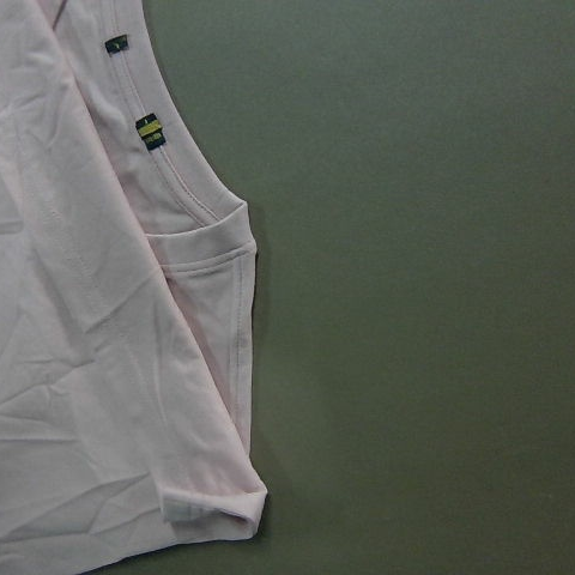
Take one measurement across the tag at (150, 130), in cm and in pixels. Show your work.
Physical size ≈ 1.7 cm
Edges: (143, 117), (158, 145)
Size in the image = √((158 - 143)² + (145 - 117)²) = 32 px
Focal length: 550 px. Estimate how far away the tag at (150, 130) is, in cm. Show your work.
Depth = focal length · physical size / size in the image = 550 · 1.7 / 32 = 29.2 cm
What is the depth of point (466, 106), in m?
0.252
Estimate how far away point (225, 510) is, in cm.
28.1
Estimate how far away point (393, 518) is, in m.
0.272
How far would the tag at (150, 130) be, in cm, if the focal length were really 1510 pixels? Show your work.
Depth = focal length · physical size / size in the image = 1510 · 1.7 / 32 = 80.2 cm
